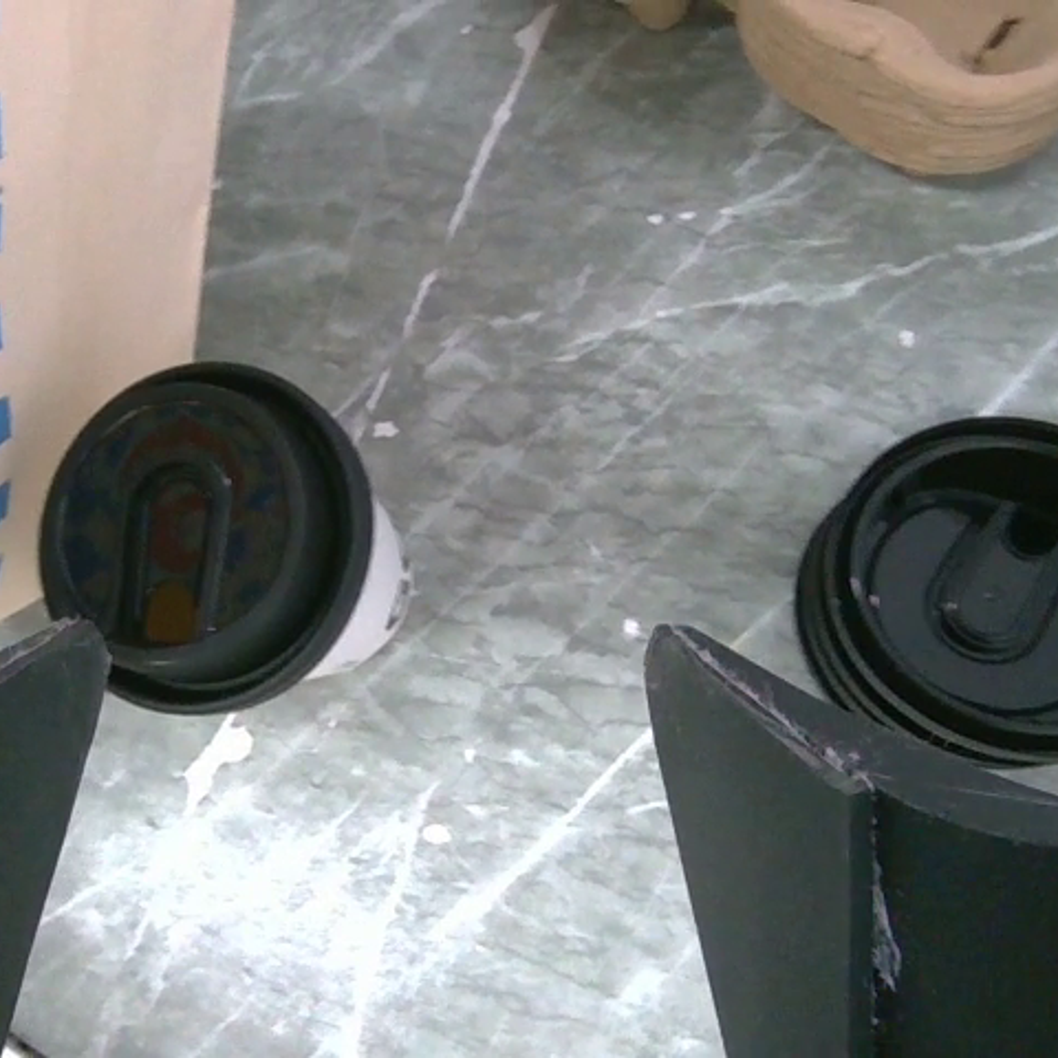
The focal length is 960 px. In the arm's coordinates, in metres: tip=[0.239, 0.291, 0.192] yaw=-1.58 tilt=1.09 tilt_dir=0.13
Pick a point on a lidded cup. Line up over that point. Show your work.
Lidded cup: at (212, 536)
Where the gripper would land: (539, 686)
Error right in the picture ≈ -0.058 m
Error up in the picture ≈ 0.030 m
Picture right, in the arm's axes = (cos(yaw), sin(yaw)) = (cos(-1.58), sin(-1.58)) = (-0.009, -1.000)
Picture up, in the arm's axes = (-sin(yaw), cos(yaw)) = (1.000, -0.009)
Move = error right · picture right + error up · picture up = -0.058 · (-0.009, -1.000) + 0.030 · (1.000, -0.009) = (0.031, 0.058) m
Goal = tip + move = (0.239, 0.291) + (0.031, 0.058) = (0.270, 0.349) m
Distance to move = √(0.031² + 0.058²) = 0.066 m
Lined up before the move (within 0.02 m)? 0.066 ≥ 0.02, so no
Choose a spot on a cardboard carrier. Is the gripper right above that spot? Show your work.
Cardboard carrier: at (935, 76)
Where the gripper would land: (539, 686)
Error right in the picture ≈ 0.120 m
Error up in the picture ≈ 0.156 m
Picture right, in the arm's axes = (cos(yaw), sin(yaw)) = (cos(-1.58), sin(-1.58)) = (-0.009, -1.000)
Picture up, in the arm's axes = (-sin(yaw), cos(yaw)) = (1.000, -0.009)
Move = error right · picture right + error up · picture up = 0.120 · (-0.009, -1.000) + 0.156 · (1.000, -0.009) = (0.155, -0.121) m
Goal = tip + move = (0.239, 0.291) + (0.155, -0.121) = (0.394, 0.170) m
Distance to move = √(0.155² + (-0.121)²) = 0.197 m
Lined up (within 0.02 m)? 0.197 ≥ 0.02, so no
